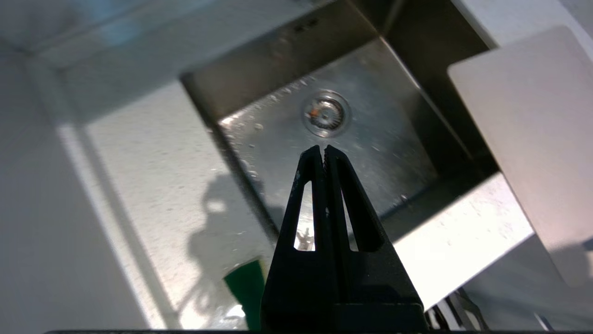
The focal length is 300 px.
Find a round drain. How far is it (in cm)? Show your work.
Location: (326, 112)
Endpoints: (310, 98), (342, 130)
Size in the image = √((342 − 310)² + (130 − 98)²) = 45 px
Physical size ≈ 10.7 cm
Distance = focal length × physical size / size in the image = 300 × 10.7 / 45 = 71.3 cm
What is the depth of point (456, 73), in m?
0.514
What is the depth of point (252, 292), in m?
0.376
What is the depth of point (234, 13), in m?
0.499
